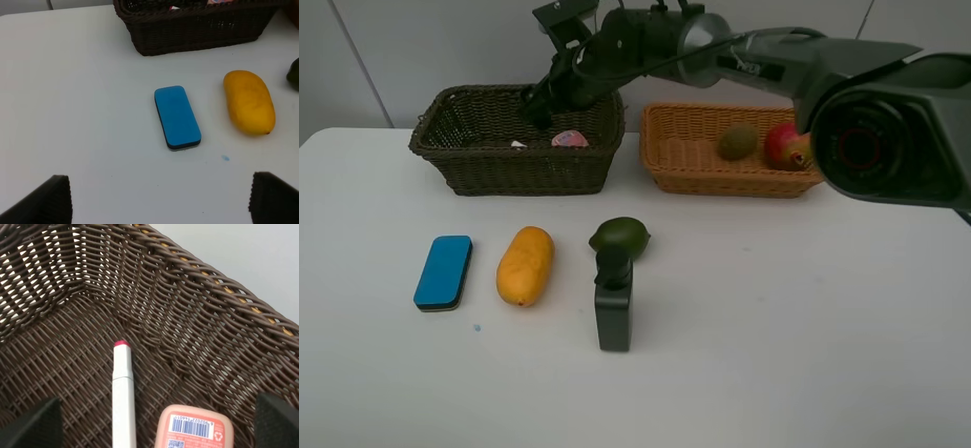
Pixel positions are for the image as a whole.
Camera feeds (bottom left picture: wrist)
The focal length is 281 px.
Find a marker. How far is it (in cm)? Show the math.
Position in the image: (123, 397)
Edge pixels: (111, 394), (134, 394)
Span in pixels = 134 − 111 = 23 px
Actual span ≈ 1.8 cm
Distance = focal length × actual span / span in pixels = 281 × 1.8 / 23 = 22.0 cm
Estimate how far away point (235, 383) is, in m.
0.228
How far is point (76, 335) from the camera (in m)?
0.271
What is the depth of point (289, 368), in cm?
18.7
